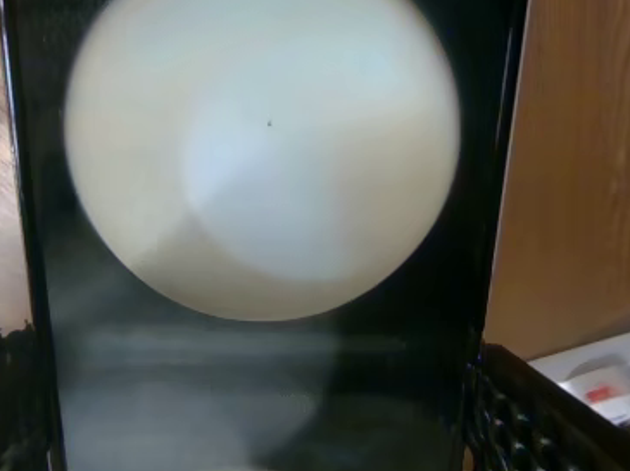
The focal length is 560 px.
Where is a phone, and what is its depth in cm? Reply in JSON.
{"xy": [311, 397], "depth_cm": 9.2}
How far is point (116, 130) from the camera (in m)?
0.078
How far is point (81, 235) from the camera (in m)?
0.083
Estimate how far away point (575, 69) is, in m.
0.237
